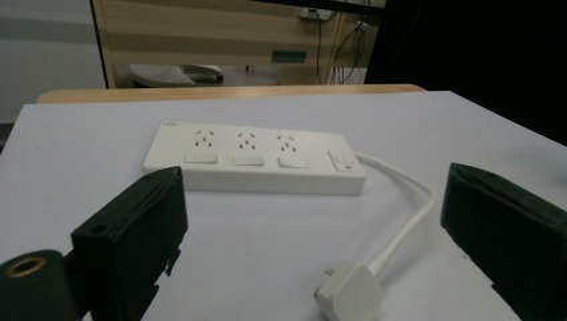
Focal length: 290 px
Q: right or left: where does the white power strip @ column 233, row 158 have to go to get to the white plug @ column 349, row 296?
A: right
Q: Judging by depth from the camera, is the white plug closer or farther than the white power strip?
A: closer
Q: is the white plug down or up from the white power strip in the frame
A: down
